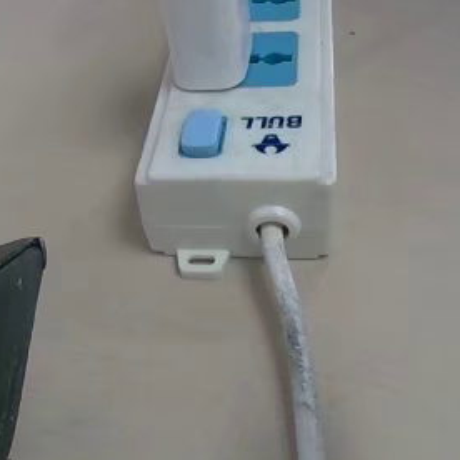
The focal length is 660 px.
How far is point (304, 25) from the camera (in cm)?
22.0
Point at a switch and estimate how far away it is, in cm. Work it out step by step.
Location: (204, 127)
Edges: (180, 133), (224, 133)
Apparent span = 224 - 180 = 44 px
True span ≈ 1.2 cm
Depth = focal length · true span / apparent span = 660 · 1.2 / 44 = 18.0 cm
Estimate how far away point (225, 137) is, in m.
0.186
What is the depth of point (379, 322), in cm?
17.7
